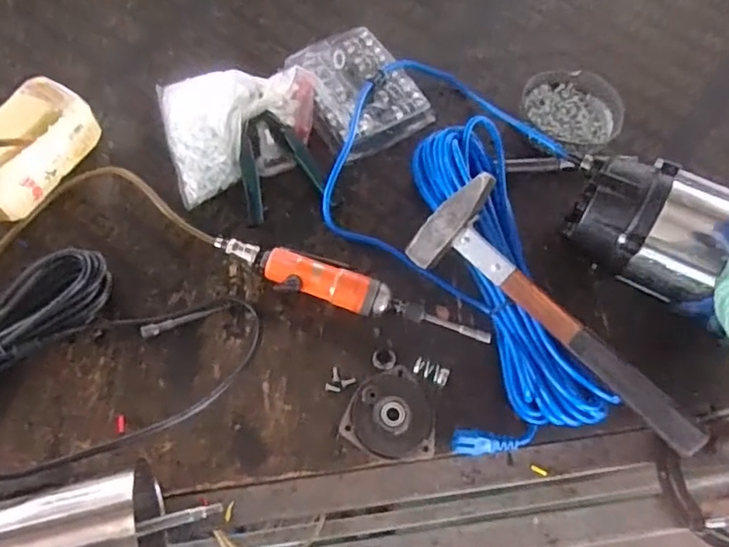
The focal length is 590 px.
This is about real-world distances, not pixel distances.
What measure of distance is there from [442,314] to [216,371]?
0.261 metres

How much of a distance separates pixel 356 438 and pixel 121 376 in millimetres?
259

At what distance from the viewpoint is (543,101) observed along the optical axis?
31.71 inches

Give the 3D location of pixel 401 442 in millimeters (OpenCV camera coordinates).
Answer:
(38, 174, 606)

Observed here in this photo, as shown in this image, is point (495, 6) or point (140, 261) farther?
point (495, 6)

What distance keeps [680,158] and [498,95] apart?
0.845ft

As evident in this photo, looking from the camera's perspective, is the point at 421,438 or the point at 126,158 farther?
the point at 126,158

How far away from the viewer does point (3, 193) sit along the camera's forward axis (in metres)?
0.624

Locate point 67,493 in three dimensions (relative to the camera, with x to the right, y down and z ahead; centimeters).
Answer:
(-24.7, 18.3, 47.5)

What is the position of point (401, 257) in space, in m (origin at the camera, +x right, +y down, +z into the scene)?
(0.044, -0.019, 0.700)

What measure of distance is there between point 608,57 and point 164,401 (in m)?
0.754

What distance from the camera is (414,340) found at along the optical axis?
660mm

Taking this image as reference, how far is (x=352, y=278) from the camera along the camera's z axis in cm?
63.9

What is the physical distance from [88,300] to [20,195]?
0.508 ft

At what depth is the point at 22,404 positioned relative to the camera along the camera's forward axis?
23.13 inches

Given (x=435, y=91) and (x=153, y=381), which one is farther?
(x=435, y=91)

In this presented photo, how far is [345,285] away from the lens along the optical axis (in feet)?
2.092

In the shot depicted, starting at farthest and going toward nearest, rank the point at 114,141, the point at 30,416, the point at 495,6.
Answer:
the point at 495,6 > the point at 114,141 > the point at 30,416

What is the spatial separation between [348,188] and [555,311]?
0.287 metres

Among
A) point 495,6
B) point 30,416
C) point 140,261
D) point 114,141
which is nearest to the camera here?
point 30,416

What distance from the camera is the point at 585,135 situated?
0.784m

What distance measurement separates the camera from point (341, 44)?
2.604 feet

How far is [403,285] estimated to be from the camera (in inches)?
27.45
